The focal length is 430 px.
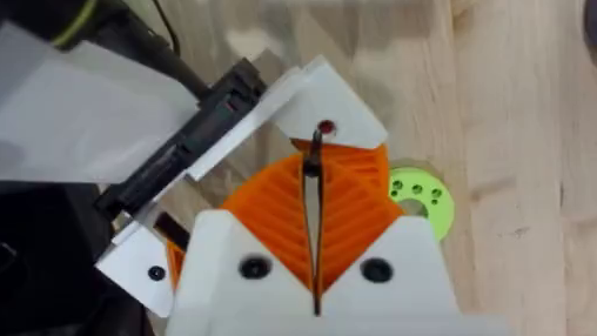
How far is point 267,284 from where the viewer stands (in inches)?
4.57

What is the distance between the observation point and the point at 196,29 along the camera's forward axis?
1.268ft

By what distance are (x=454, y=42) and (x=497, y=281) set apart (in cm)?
26.2

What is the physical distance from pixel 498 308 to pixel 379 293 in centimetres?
43.7

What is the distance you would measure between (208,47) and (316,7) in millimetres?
105

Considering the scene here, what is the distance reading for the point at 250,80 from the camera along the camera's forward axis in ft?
0.712

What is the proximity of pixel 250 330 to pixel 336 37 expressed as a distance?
0.327 meters

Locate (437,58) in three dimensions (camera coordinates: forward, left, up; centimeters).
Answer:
(39.1, -12.8, 10.1)

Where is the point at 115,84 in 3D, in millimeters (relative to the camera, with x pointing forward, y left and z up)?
(156, 66, 31)

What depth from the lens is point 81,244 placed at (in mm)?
1354

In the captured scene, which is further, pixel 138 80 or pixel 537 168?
pixel 537 168

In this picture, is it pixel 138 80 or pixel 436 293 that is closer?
pixel 436 293

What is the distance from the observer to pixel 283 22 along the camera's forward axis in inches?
15.09

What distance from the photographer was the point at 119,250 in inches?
9.77

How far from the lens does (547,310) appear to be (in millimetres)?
481

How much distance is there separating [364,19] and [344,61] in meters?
0.041

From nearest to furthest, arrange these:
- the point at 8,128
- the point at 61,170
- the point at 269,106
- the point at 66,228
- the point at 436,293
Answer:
1. the point at 436,293
2. the point at 8,128
3. the point at 61,170
4. the point at 269,106
5. the point at 66,228

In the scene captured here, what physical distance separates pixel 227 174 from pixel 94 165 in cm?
25.0

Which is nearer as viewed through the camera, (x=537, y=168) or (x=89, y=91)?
(x=89, y=91)

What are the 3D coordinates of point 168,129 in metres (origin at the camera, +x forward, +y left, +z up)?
(0.204, 0.061, 0.018)

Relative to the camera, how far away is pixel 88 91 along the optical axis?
0.484 ft

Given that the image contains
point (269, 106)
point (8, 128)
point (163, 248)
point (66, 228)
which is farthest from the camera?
point (66, 228)

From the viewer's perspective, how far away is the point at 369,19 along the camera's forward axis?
1.250ft
